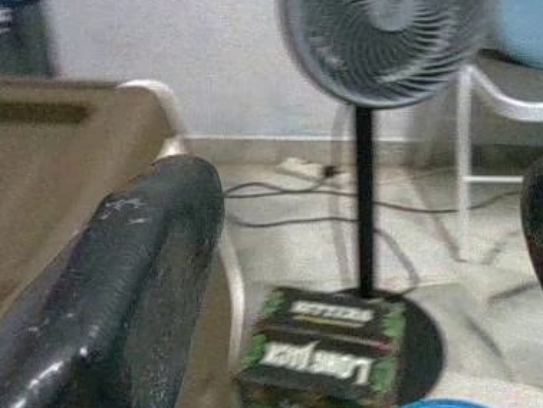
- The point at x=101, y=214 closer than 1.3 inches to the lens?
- No
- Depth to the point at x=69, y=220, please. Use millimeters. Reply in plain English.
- The point at x=69, y=220 has a depth from the camera of 275 millimeters.
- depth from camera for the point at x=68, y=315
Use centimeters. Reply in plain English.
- In this image, the depth of the point at x=68, y=315 is roughly 6.1 centimeters.
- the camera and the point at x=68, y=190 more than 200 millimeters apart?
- Yes
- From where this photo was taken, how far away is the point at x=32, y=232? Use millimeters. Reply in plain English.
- Measured from the camera, the point at x=32, y=232 is 273 millimeters away.
